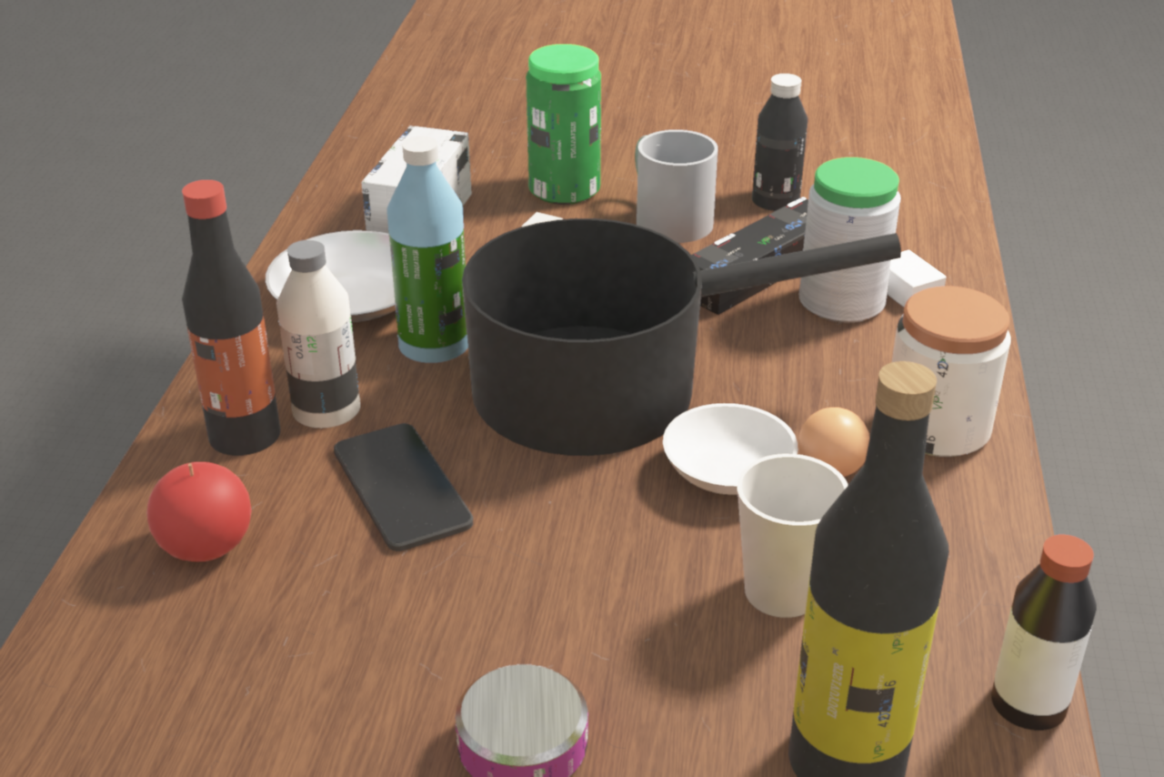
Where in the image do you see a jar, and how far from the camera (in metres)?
[844, 216], 1.290 metres

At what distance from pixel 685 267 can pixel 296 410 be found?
35.4cm

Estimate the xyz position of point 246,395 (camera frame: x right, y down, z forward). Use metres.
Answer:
(-0.270, 0.005, 1.164)

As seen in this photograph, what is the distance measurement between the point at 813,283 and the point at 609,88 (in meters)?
0.557

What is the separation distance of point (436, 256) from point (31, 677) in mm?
474

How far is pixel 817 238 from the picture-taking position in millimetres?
1320

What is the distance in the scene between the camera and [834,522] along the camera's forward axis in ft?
2.672

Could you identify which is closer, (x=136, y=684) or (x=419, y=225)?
(x=136, y=684)

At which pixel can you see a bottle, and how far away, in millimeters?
(427, 257), 1242 millimeters

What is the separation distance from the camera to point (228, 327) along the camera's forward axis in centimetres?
112.3

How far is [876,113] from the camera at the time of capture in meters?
1.737

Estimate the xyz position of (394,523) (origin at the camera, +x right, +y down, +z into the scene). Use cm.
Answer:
(-14.5, 10.4, 111.3)

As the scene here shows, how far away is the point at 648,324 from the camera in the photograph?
1.320m

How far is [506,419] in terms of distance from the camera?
120.1 centimetres

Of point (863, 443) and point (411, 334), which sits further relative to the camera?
point (411, 334)

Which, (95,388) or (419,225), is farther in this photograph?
(95,388)

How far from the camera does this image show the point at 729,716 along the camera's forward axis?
3.166 feet

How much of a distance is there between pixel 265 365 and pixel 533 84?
1.559ft

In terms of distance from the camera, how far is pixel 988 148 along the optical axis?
3417 mm
